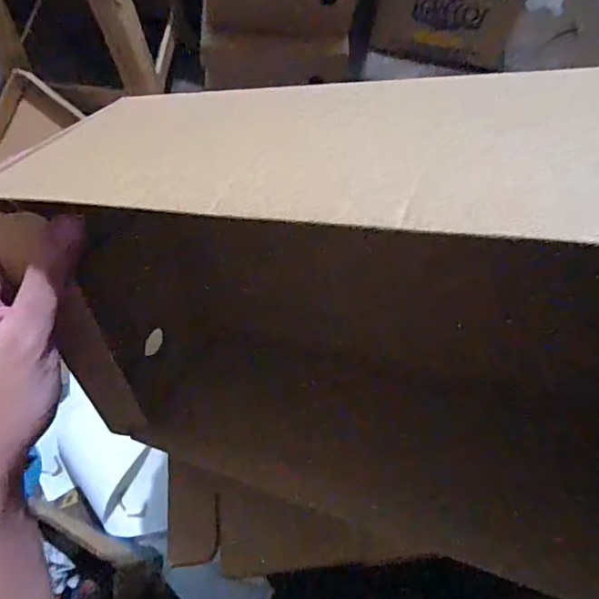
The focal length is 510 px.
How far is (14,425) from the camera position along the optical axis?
0.824 feet

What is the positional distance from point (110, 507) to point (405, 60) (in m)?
1.193

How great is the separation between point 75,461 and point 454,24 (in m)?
1.222

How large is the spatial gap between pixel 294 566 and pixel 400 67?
125.6cm

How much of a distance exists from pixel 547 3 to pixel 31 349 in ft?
5.376

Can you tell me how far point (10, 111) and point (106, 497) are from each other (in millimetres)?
745

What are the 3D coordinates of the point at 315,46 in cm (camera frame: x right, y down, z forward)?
(2.1, -35.2, 69.3)

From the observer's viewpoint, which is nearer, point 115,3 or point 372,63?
point 115,3

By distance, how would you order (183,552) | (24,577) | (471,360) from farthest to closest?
(183,552) → (471,360) → (24,577)

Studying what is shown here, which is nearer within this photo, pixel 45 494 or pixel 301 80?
pixel 301 80

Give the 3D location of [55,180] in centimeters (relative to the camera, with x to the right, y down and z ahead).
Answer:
(-13.0, -6.4, 26.7)

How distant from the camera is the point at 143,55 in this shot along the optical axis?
96.1 cm

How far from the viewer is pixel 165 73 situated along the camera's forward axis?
3.637 feet

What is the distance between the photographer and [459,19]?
116.0cm

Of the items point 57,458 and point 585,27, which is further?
point 585,27

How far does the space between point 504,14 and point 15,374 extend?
4.299 feet

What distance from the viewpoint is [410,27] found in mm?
1215

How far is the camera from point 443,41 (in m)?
1.213

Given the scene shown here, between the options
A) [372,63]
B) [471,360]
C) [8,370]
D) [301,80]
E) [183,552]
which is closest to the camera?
[8,370]

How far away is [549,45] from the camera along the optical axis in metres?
1.331

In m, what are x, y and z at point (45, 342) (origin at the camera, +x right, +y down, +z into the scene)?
(-0.125, 0.021, 0.252)

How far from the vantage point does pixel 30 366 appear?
249mm

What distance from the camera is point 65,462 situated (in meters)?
0.923
